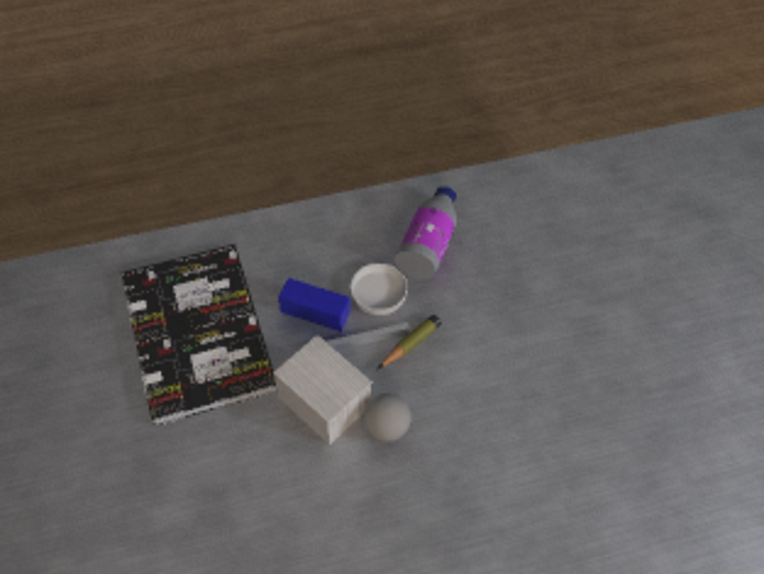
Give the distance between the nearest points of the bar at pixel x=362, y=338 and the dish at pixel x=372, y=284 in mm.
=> 23 mm.
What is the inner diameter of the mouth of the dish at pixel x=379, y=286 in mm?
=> 72 mm.
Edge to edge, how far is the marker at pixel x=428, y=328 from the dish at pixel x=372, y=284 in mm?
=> 38 mm.
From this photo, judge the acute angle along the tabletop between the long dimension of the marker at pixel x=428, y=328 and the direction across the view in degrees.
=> 44 degrees.
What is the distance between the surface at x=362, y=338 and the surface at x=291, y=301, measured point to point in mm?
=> 102 mm.
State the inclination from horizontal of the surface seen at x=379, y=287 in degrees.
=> 1 degree.
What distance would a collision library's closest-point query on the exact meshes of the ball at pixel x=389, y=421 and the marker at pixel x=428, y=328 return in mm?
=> 49 mm.
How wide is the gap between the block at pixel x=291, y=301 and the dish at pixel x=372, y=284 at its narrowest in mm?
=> 11 mm.
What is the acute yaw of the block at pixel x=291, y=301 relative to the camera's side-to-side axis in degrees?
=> 20 degrees.
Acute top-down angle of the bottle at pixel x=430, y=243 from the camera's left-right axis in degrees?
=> 70 degrees.
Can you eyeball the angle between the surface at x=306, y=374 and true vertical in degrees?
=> 90 degrees.
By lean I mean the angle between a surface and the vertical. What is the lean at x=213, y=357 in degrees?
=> 90 degrees.
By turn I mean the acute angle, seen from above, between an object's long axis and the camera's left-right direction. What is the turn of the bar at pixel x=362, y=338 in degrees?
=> 16 degrees.
